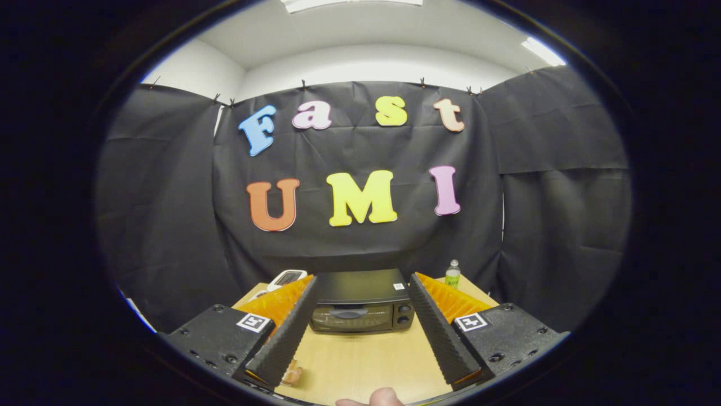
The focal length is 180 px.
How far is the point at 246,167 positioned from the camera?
847mm

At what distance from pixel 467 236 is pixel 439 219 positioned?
0.733 ft

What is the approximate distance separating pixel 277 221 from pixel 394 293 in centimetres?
68.4

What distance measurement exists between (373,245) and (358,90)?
1032 mm

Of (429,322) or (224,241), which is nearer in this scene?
(429,322)

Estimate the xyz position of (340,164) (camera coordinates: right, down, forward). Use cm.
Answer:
(-12.6, -23.7, 87.7)

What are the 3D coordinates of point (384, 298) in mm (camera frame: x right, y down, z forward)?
(53, 301, 451)

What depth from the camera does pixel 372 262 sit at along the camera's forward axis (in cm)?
86.7

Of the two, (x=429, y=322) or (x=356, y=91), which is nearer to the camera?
(x=429, y=322)

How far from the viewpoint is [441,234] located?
0.900 metres

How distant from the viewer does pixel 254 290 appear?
71.7 cm

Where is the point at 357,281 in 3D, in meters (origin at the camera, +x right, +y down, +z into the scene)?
(-0.029, 0.300, 0.583)

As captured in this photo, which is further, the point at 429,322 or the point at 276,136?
the point at 276,136

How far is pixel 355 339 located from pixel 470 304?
56.2cm

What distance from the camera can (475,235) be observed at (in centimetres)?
89.2

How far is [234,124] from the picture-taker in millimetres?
824

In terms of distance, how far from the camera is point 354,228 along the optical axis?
2.881ft

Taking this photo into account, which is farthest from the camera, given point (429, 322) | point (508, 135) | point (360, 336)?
point (508, 135)

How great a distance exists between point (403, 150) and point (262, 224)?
86.5 centimetres

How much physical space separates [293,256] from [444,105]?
1345 millimetres

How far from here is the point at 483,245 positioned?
34.92 inches

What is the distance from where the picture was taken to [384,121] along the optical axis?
890mm

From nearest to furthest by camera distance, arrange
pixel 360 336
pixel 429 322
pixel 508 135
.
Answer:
pixel 429 322 < pixel 360 336 < pixel 508 135
